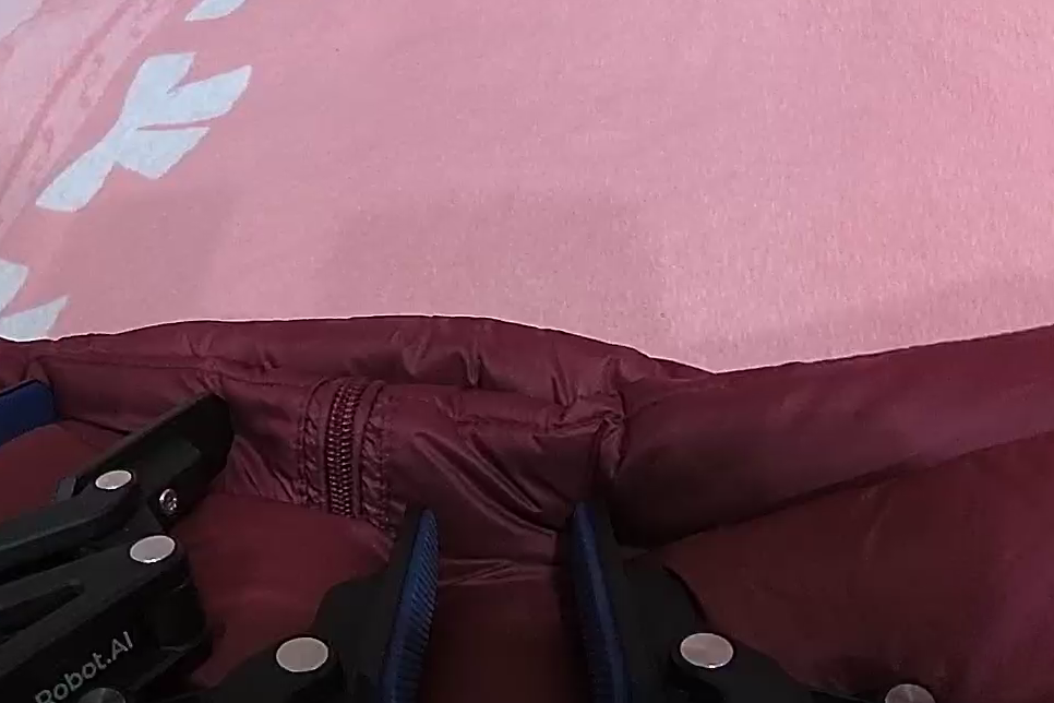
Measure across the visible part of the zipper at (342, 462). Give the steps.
Physical size ≈ 2.8 cm
Edges: (339, 516), (348, 379)
Size in the image = √((348 − 339)² + (516 − 379)²) = 137 px
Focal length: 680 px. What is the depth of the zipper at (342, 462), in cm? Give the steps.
Depth = focal length × physical size ÷ size in the image = 680 × 2.8 ÷ 137 = 13.9 cm
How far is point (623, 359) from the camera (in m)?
0.126
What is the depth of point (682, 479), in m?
0.107
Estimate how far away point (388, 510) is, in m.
0.126
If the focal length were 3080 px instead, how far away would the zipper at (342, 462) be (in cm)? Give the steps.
Depth = focal length × physical size ÷ size in the image = 3080 × 2.8 ÷ 137 = 62.9 cm
